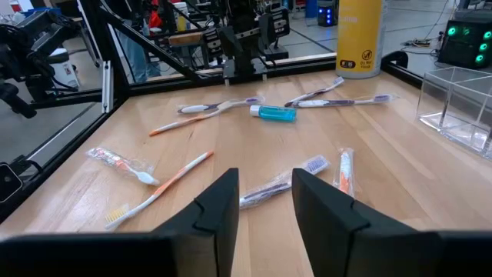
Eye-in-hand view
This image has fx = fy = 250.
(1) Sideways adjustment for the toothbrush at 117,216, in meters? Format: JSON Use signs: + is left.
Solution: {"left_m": 0.169}
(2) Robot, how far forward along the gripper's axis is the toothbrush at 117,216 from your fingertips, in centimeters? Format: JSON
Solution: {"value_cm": 15.8}
